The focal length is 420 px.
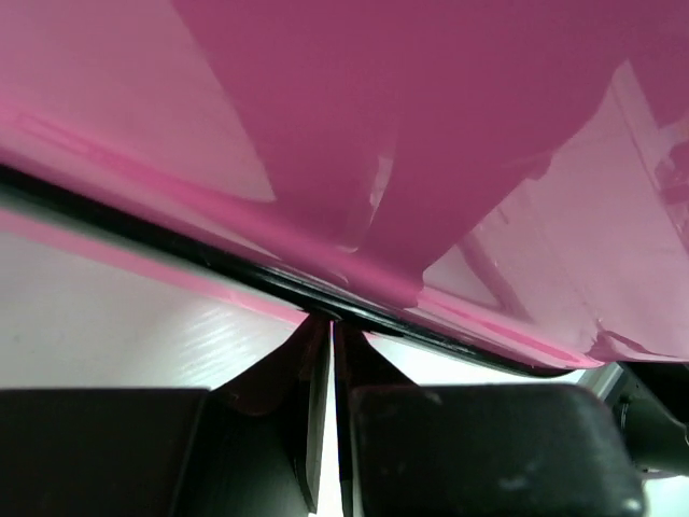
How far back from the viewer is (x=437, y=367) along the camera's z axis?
27.4 cm

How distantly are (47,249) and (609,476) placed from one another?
18.3 cm

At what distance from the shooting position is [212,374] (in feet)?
0.612

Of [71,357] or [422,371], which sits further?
[422,371]

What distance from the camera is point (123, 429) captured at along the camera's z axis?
0.032m

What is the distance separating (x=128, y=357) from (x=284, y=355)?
0.105 meters

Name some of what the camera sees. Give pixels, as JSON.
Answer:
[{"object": "pink shell", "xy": [431, 129]}]

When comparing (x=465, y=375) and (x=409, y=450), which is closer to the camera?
(x=409, y=450)

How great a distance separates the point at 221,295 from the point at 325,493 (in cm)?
13.5

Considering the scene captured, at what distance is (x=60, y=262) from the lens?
15.8cm

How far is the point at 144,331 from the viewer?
172 mm

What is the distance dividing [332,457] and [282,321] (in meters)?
0.160

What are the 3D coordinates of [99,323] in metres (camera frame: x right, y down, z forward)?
(-0.097, 0.023, 0.163)

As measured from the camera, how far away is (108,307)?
16.6 cm

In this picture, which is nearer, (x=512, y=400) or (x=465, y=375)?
(x=512, y=400)

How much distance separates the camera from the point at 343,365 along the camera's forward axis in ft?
0.292

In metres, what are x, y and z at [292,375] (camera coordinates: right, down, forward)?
(-0.011, 0.022, 0.083)

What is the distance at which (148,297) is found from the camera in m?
0.175
